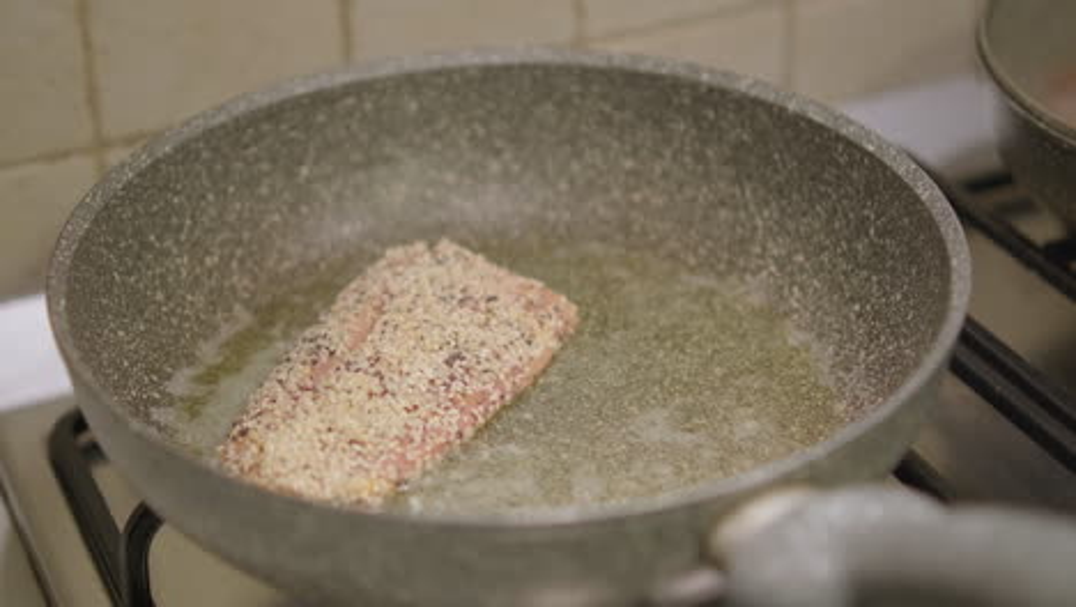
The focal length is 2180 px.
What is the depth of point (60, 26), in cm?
71.9
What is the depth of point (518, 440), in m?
0.662
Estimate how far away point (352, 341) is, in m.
0.684
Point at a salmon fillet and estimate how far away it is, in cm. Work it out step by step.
Pixel: (398, 375)
Endpoints: (233, 472), (541, 283)
Apparent size = sqrt((541 - 233)**2 + (472 - 283)**2) = 361 px
True size ~ 11.1 cm
Depth = focal length * true size / apparent size = 2180 * 11.1 / 361 = 67.0 cm
